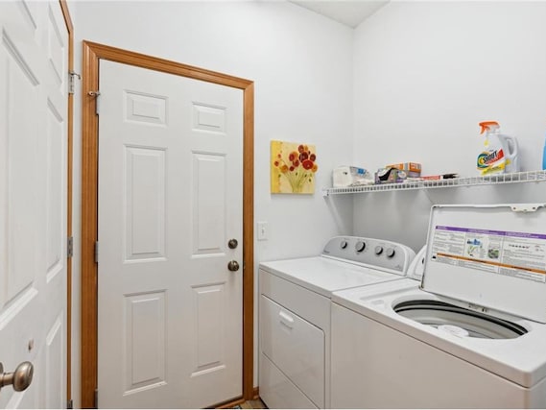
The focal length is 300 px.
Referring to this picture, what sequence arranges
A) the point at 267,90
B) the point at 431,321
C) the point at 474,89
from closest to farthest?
the point at 431,321
the point at 474,89
the point at 267,90

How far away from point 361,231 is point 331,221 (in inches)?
10.0

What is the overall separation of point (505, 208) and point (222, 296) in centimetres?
158

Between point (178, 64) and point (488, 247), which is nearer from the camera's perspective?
point (488, 247)

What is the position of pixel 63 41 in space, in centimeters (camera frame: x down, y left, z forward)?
(-72, 92, 134)

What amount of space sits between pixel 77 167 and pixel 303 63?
166 centimetres

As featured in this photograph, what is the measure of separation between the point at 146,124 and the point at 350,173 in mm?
1378

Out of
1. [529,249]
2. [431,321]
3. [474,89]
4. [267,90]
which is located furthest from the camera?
[267,90]

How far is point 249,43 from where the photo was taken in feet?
6.75

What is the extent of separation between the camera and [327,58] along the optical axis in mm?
2351

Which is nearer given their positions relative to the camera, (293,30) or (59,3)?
(59,3)

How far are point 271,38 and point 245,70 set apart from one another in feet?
1.10

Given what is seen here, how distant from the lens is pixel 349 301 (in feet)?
4.18

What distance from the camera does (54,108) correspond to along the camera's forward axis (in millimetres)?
1169

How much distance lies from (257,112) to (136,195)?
0.96 metres

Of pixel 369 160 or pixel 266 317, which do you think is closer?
pixel 266 317

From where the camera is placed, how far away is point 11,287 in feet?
2.44

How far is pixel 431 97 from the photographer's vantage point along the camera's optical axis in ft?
6.20

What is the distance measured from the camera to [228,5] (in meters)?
1.98

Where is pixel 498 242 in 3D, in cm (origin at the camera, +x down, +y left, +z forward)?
(15, -93, 123)

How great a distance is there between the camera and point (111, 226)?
5.39 feet

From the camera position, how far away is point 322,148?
2326 millimetres

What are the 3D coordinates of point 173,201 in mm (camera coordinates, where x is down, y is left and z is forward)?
(-23, 591, 1786)
